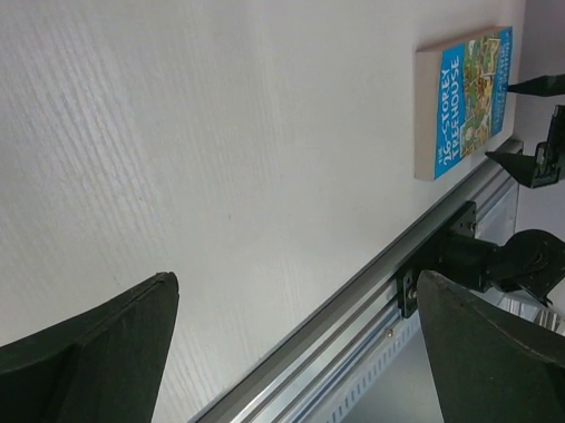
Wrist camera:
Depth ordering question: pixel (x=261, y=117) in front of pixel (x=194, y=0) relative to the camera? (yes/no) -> No
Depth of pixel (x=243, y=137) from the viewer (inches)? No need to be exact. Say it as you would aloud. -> Eleven inches
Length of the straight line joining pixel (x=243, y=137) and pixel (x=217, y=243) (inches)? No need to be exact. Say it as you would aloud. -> Three inches
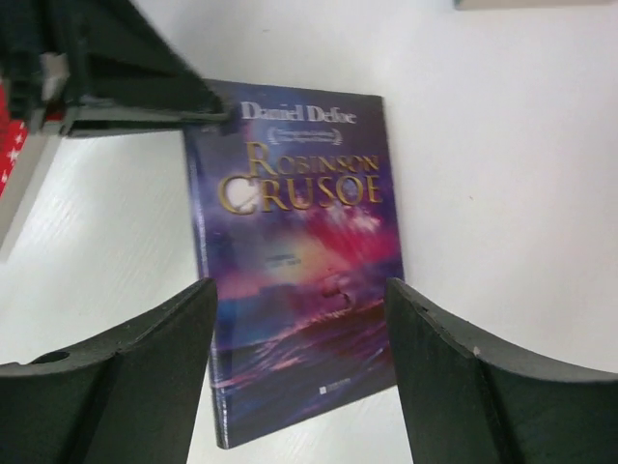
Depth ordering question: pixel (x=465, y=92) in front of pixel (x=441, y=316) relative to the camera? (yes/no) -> No
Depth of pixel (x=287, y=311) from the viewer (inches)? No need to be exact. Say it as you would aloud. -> Nine inches
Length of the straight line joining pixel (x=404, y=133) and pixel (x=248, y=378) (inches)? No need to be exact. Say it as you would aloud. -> Eight inches
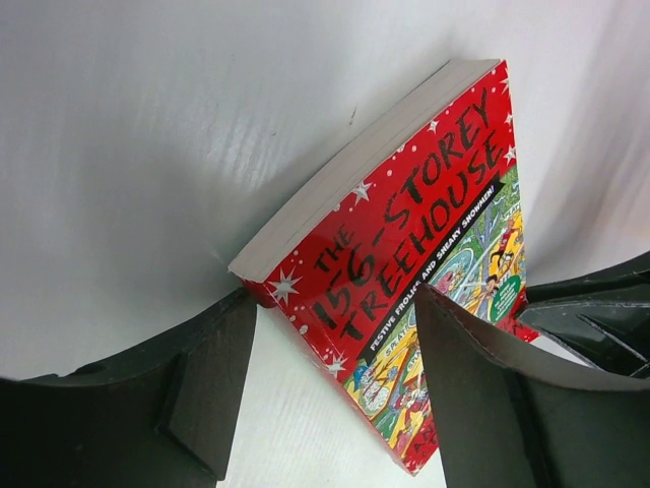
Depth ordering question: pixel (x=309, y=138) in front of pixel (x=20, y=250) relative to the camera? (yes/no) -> No
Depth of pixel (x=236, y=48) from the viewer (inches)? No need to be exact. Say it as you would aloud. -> Five inches
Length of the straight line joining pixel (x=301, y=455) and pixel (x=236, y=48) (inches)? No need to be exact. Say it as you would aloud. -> Seven inches
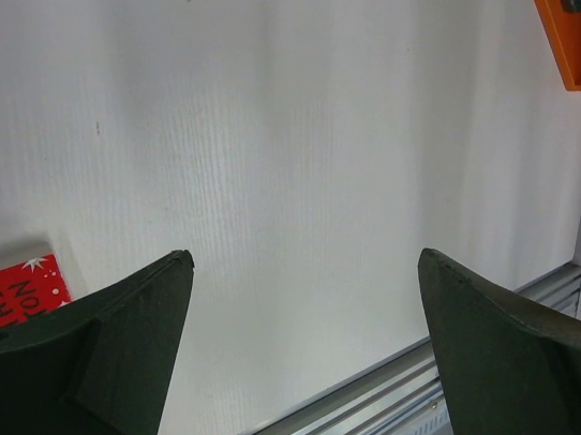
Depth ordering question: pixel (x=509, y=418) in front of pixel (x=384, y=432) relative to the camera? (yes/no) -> Yes
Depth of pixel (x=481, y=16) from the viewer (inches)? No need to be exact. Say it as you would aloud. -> Seventeen inches
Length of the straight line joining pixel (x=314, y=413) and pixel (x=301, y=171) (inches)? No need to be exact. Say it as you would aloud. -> Ten inches
